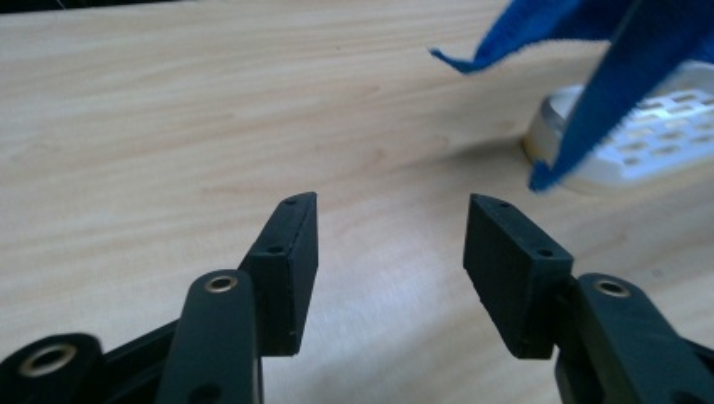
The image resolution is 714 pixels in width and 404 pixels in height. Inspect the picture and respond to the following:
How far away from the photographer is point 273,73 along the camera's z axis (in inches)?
10.17

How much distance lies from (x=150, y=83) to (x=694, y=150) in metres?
0.332

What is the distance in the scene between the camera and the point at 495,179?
20.3 centimetres

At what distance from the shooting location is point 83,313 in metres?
0.141

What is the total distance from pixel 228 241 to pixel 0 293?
8.8cm

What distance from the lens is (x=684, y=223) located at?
7.44 inches

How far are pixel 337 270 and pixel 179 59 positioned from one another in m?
0.206

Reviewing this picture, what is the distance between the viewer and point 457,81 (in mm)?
265

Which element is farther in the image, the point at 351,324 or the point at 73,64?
the point at 73,64

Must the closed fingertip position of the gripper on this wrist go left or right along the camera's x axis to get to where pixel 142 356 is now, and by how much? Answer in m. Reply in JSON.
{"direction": "left", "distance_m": 0.045}

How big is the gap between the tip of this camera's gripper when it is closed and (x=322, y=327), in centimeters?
5.6

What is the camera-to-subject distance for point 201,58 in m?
0.265

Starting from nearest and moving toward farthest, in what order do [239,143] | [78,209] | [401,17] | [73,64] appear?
1. [78,209]
2. [239,143]
3. [73,64]
4. [401,17]

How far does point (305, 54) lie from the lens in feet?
0.908

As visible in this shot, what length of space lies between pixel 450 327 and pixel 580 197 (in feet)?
0.362

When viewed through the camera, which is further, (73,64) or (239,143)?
(73,64)

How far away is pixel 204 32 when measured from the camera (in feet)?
0.949

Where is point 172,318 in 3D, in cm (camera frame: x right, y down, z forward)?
(-7.2, 4.6, 14.2)

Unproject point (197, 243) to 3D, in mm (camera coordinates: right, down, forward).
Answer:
(-72, 18, 165)

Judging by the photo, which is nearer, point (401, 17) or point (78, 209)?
point (78, 209)

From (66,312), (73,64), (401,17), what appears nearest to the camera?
(66,312)

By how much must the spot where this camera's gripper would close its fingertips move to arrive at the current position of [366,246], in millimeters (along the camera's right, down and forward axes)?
(-5, 13, 55)

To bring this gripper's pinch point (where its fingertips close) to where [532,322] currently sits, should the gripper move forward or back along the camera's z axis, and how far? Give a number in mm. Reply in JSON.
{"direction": "back", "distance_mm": 40}

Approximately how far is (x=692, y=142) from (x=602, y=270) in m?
0.114

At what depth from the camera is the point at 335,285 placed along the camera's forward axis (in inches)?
6.12

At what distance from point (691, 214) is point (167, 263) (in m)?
0.263

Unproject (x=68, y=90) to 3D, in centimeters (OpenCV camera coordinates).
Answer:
(-18.5, -7.2, 23.1)
